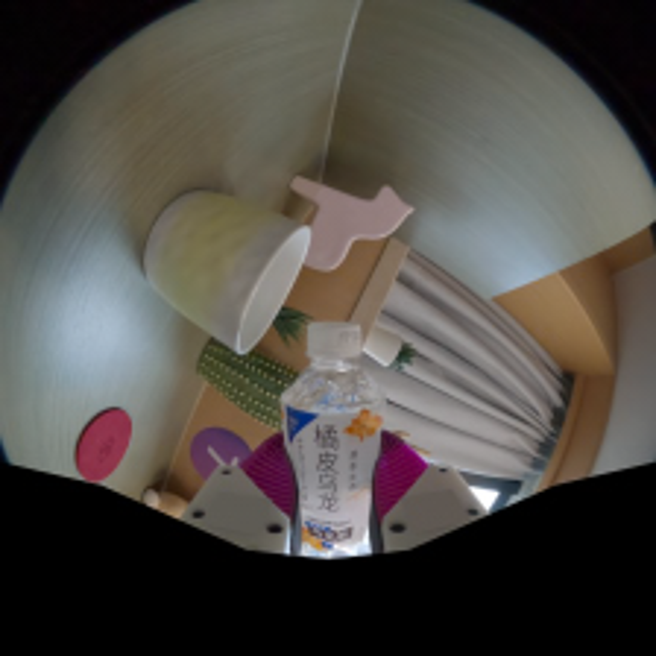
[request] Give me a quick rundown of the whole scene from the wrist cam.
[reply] The gripper has a clear plastic bottle with a white label between its magenta fingers. Beyond it are a pale cup, a flat pink animal-shaped piece, a red disc, a purple disc and some cactus-like greenery. Pale curtains hang on the right, and the view is a tilted fisheye with black borders.
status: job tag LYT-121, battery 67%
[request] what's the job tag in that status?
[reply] LYT-121
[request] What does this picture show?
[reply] A wide-angle gripper view of a labelled drink bottle held between the jaws, with a few household items and curtains behind it.
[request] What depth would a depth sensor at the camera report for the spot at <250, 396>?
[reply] Around 30.4 cm
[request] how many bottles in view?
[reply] One
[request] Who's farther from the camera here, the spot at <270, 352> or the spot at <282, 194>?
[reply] The spot at <270, 352>
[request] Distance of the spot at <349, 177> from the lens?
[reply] Around 36.6 cm
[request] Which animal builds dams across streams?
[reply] Beavers build dams across streams using branches and mud.
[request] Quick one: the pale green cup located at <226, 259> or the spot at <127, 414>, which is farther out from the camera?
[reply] The spot at <127, 414>
